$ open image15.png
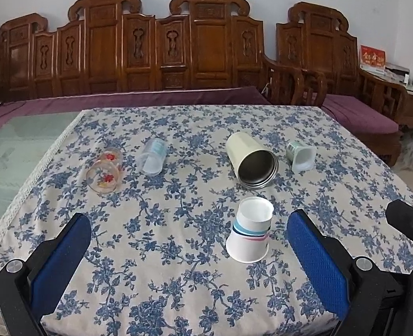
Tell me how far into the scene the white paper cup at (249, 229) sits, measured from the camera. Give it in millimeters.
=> 329 millimetres
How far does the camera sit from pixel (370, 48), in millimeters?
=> 1458 millimetres
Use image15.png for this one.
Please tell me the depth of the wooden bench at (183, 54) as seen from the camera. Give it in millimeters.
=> 1423 millimetres
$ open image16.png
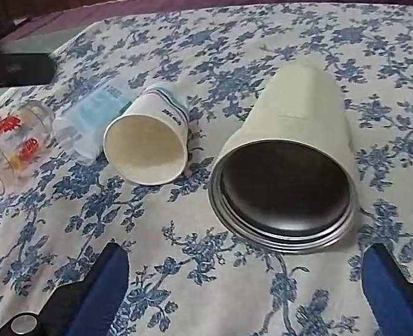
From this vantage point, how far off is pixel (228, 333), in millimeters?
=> 209 millimetres
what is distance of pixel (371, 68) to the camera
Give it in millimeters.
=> 395 millimetres
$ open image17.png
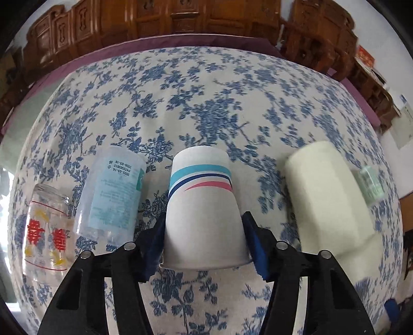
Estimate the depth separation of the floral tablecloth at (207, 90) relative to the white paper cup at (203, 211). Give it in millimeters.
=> 140 millimetres
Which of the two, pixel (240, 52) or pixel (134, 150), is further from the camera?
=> pixel (240, 52)
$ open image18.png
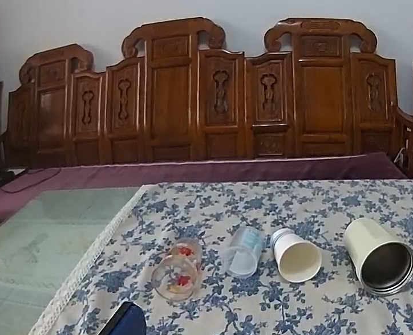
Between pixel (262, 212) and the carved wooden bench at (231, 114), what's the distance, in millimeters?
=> 909 millimetres
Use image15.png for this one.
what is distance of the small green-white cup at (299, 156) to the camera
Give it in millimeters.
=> 558 millimetres
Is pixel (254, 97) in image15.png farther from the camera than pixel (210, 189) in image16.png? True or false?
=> true
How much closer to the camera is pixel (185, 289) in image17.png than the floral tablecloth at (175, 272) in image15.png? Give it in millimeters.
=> 218 millimetres
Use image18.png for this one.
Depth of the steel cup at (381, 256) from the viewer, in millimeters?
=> 468 millimetres
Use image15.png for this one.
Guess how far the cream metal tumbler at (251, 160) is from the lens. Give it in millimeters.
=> 517 millimetres
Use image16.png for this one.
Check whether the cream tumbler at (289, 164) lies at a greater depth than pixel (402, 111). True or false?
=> false
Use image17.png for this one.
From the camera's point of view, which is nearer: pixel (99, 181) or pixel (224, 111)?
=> pixel (99, 181)
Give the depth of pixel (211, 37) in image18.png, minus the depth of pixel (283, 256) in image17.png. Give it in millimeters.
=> 1539 millimetres
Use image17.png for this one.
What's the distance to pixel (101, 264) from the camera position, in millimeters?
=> 59 millimetres
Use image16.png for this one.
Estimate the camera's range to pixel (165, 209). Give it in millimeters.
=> 300 millimetres
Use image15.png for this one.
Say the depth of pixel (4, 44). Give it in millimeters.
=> 1202 millimetres
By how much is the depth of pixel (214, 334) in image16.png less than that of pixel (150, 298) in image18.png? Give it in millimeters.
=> 311 millimetres
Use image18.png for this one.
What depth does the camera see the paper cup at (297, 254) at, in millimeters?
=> 518 millimetres
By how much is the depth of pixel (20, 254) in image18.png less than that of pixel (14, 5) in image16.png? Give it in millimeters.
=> 1010 millimetres
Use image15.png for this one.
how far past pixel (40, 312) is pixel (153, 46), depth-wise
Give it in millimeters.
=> 1330 millimetres
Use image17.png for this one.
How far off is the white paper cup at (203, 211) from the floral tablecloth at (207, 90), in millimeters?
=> 214 millimetres
